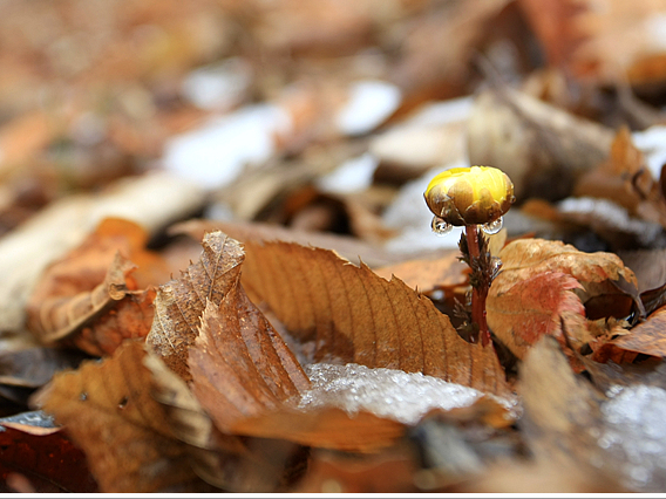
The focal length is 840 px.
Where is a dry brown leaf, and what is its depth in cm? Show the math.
Location: (362, 318)
Edge pixels: (245, 261), (508, 388)
Apparent size = √((508 − 245)² + (388 − 261)²) = 292 px
Real size ≈ 5.3 cm
Depth = focal length × real size ÷ apparent size = 840 × 5.3 ÷ 292 = 15.2 cm
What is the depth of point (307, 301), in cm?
16.1
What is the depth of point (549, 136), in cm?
22.4
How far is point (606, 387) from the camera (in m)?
0.131
